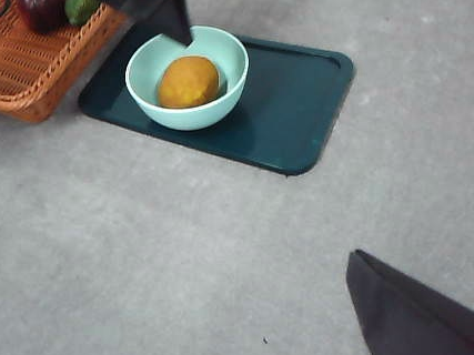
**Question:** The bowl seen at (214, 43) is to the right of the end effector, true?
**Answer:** Yes

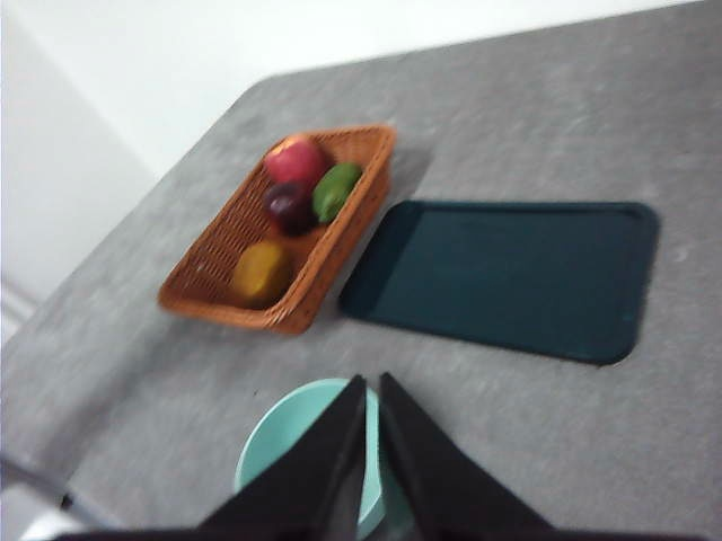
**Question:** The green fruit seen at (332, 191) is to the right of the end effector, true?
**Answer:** No

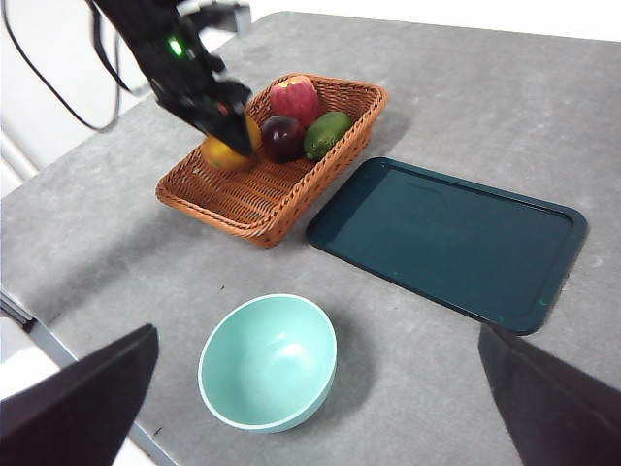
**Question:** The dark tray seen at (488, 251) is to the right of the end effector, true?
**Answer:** Yes

